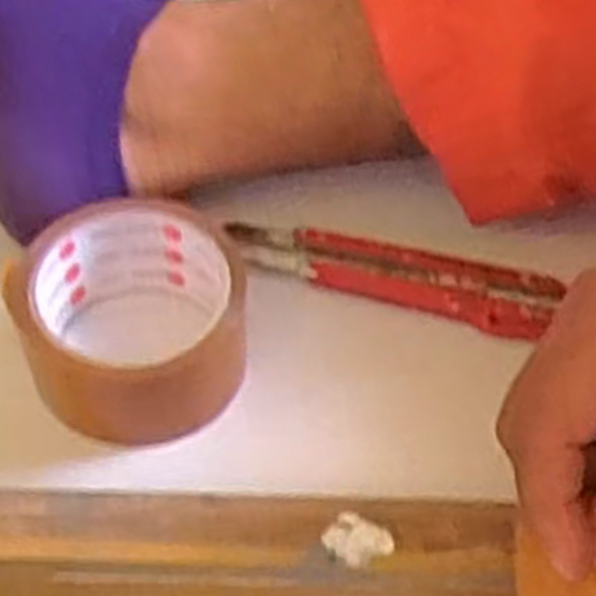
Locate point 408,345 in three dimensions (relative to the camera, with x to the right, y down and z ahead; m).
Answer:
(0.049, 0.022, 0.489)

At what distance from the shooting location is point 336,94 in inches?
19.08

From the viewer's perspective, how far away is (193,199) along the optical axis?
1.661 ft

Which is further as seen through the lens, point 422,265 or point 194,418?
point 422,265

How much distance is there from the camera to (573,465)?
317mm

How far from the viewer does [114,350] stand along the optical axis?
0.50 m

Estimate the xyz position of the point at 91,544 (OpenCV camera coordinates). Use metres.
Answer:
(-0.072, 0.086, 0.374)

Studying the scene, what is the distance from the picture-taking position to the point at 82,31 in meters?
0.52

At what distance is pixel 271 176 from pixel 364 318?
3.03 inches

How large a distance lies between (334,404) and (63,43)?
210 millimetres

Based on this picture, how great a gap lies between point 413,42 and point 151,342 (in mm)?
171

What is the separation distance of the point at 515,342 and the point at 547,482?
0.556ft

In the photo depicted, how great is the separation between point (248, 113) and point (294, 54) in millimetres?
31

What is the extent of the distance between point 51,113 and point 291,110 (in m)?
0.11

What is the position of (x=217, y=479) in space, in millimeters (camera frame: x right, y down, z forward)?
(-33, 74, 441)

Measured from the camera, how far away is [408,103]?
468mm

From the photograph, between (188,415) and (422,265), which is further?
(422,265)

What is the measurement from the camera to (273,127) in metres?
0.49

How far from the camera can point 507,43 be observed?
1.454 ft

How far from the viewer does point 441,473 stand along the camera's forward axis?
44.7 cm
